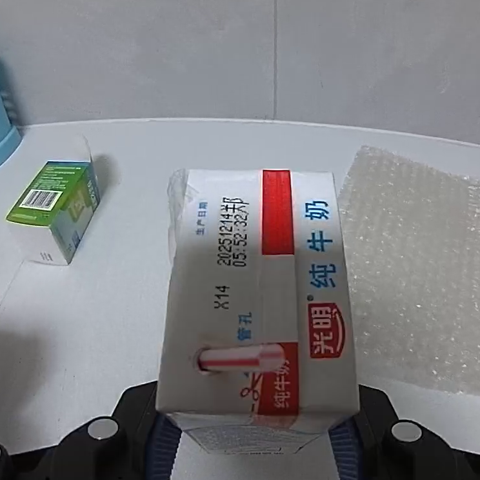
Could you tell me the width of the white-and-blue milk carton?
~38 mm
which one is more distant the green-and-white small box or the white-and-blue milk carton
The green-and-white small box
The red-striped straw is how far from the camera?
~73 mm
